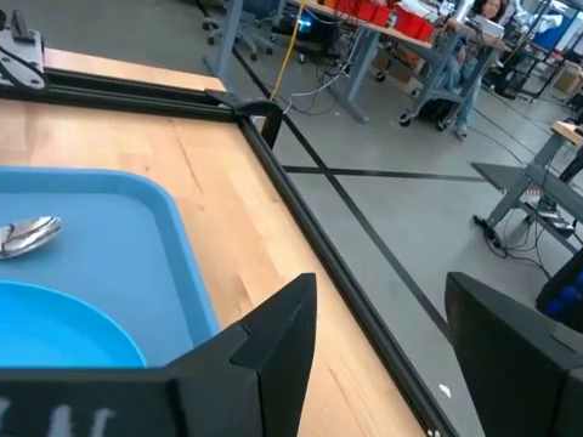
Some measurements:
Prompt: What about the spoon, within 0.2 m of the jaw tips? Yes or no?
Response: no

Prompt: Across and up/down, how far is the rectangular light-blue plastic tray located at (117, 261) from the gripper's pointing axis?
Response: left: 0.233 m and down: 0.118 m

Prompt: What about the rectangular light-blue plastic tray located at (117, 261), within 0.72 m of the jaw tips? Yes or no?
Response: yes

